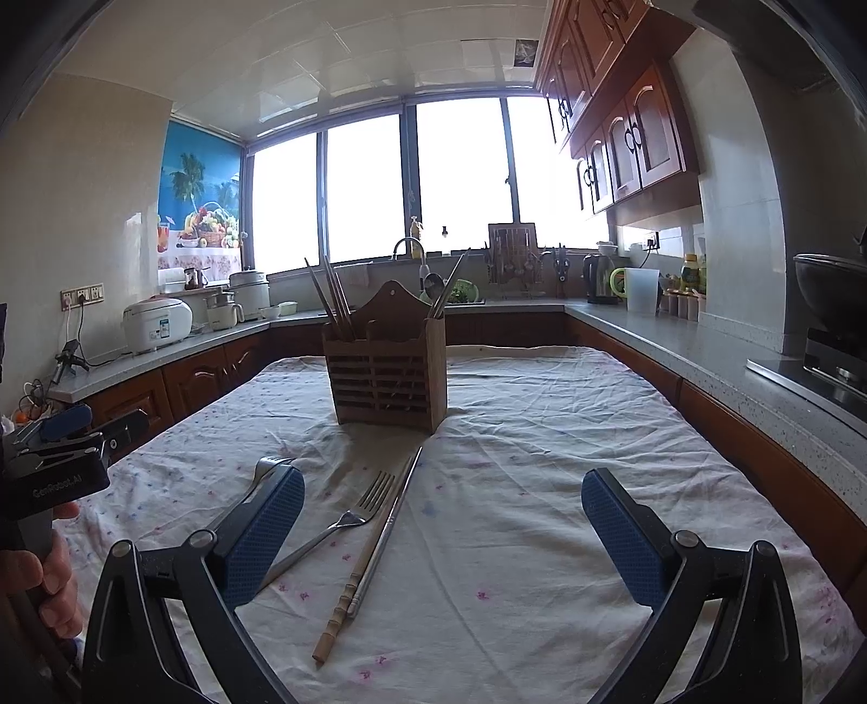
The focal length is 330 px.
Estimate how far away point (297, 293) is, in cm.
209.4
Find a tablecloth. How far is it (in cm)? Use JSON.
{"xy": [542, 434], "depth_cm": 37.7}
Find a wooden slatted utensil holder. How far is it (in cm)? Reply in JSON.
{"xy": [388, 374], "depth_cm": 40.2}
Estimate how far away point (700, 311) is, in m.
0.779
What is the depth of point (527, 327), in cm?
138.4
